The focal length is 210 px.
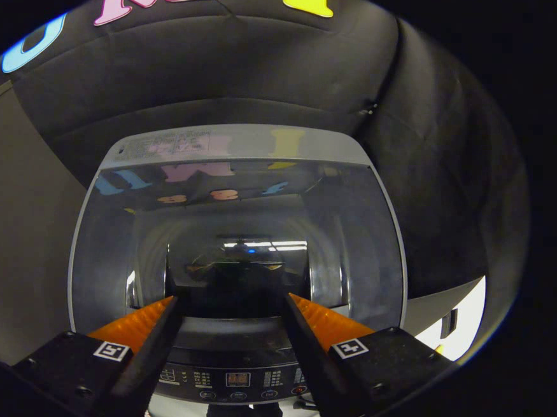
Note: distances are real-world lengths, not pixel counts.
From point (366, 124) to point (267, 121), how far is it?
0.42 metres

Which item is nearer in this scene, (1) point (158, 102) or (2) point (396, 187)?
(1) point (158, 102)

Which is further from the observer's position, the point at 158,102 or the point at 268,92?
the point at 268,92

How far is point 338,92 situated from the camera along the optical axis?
607 millimetres

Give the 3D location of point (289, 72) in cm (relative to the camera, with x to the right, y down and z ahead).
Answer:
(6.4, -47.3, 50.8)

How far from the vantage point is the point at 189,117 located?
0.56m

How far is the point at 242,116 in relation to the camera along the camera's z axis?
619 millimetres

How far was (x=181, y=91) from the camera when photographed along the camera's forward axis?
46.7 cm

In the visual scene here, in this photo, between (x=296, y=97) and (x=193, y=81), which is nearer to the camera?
(x=193, y=81)

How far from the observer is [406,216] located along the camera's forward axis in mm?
688

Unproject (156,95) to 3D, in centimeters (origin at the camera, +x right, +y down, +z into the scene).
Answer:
(-32.8, -39.3, 44.7)

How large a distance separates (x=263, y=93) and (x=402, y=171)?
1.838 ft

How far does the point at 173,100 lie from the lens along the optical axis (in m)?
0.49

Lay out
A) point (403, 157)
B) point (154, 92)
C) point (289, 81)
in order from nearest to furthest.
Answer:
point (154, 92)
point (289, 81)
point (403, 157)

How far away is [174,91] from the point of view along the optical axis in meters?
0.46

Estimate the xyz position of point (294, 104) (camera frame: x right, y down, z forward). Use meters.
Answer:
(0.074, -0.401, 0.626)

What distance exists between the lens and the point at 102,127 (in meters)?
0.45

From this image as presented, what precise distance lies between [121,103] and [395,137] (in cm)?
91.7

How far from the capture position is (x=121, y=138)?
20.35 inches

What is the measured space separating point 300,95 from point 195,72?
33.7 centimetres

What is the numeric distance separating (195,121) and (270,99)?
0.26 metres

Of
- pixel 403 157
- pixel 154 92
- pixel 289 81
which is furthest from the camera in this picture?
pixel 403 157

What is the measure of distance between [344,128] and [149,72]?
727 mm
